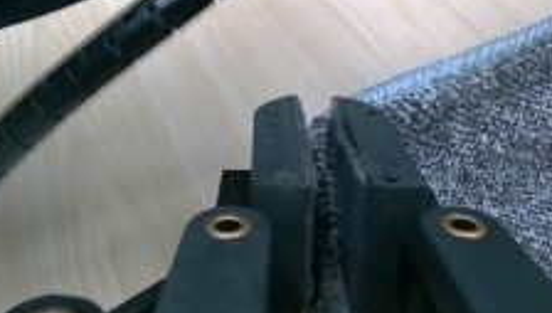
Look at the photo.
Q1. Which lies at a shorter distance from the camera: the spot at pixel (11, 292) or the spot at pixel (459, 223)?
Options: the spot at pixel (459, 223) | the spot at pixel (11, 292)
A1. the spot at pixel (459, 223)

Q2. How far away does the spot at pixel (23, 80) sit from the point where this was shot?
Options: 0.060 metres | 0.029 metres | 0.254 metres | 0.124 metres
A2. 0.254 metres

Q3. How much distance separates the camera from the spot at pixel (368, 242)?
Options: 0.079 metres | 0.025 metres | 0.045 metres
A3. 0.079 metres

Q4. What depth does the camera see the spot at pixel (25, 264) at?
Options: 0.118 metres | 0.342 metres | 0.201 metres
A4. 0.201 metres

